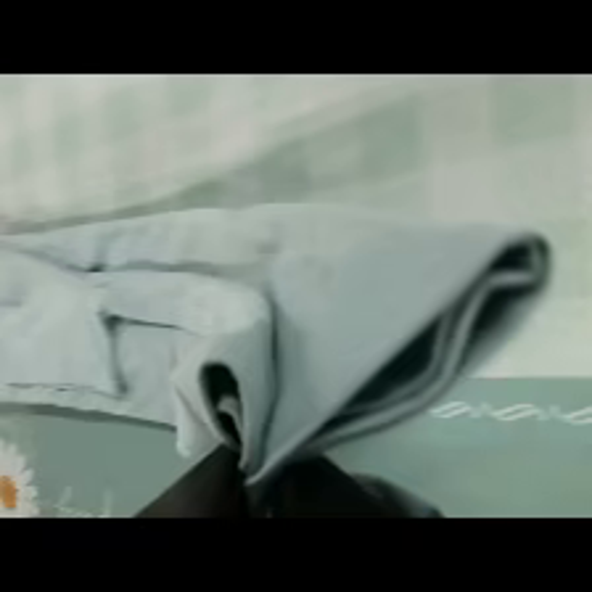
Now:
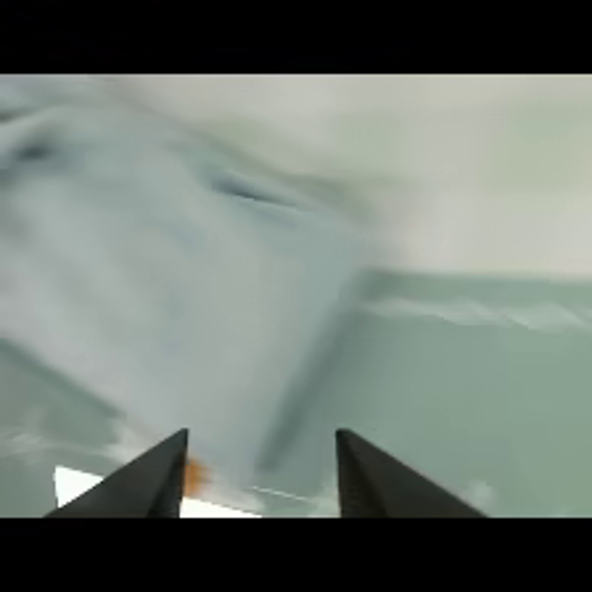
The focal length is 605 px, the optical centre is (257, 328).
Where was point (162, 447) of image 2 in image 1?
on the gripper
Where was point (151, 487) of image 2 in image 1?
on the gripper
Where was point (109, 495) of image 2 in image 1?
on the gripper
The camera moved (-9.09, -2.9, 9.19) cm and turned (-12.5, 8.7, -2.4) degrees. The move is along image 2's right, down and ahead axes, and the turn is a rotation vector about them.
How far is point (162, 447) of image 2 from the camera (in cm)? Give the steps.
Same point in image 1: it moves with the camera, so can't triangulate
Estimated depth: about 17.4 cm
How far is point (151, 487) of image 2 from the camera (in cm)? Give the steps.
Same point in image 1: it moves with the camera, so can't triangulate
Estimated depth: about 14.8 cm
